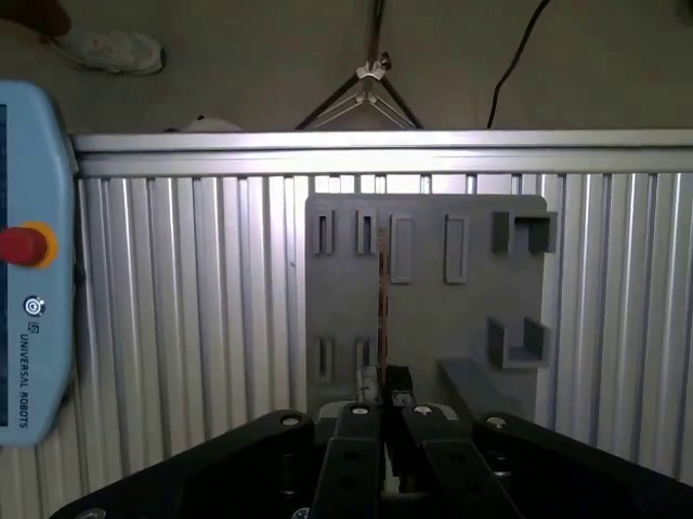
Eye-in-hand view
[INFO] distance from camera to the grey plastic tray at (433, 314): 37.4 cm
[INFO] true distance the grey plastic tray at (433, 314) to the spot at pixel (100, 103): 115.3 cm
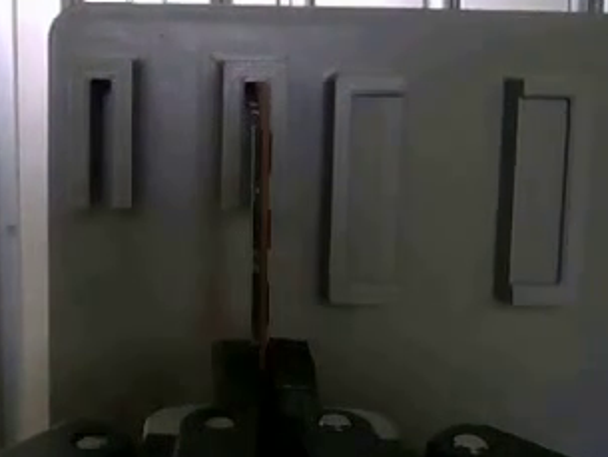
[INFO] distance from camera to the grey plastic tray at (435, 348): 22.2 cm
[INFO] true distance the grey plastic tray at (435, 348) to the spot at pixel (272, 170): 6.6 cm
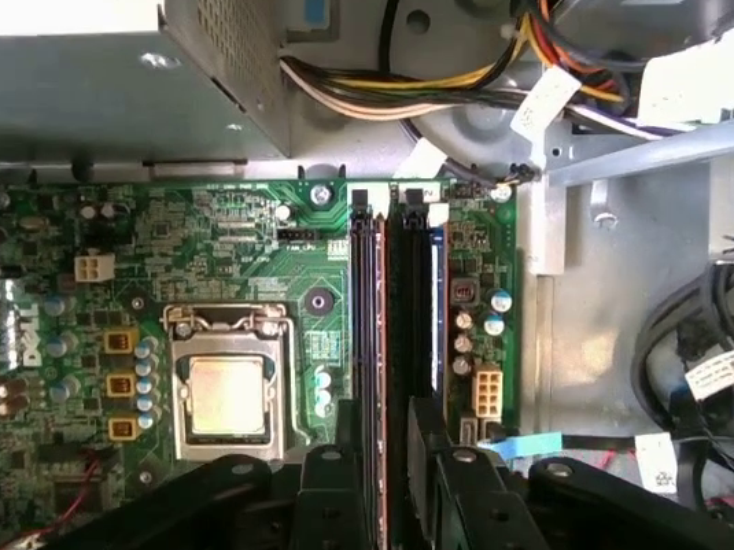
[INFO] distance from camera to the spot at pixel (239, 290): 22.1 cm
[INFO] true distance the spot at pixel (394, 284) to the spot at pixel (479, 141): 7.3 cm
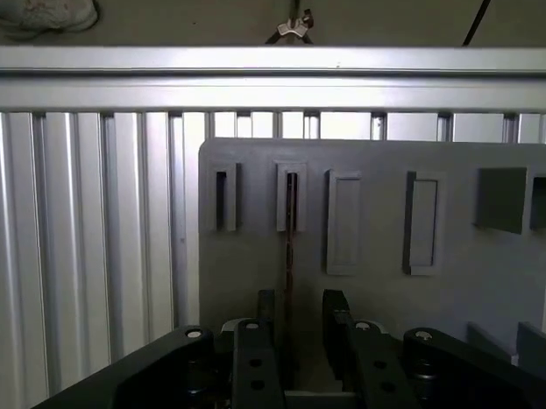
[INFO] distance from camera to the grey tray at (377, 293): 20.2 cm
[INFO] true distance the spot at pixel (49, 31) to the spot at pixel (208, 271): 107.4 cm
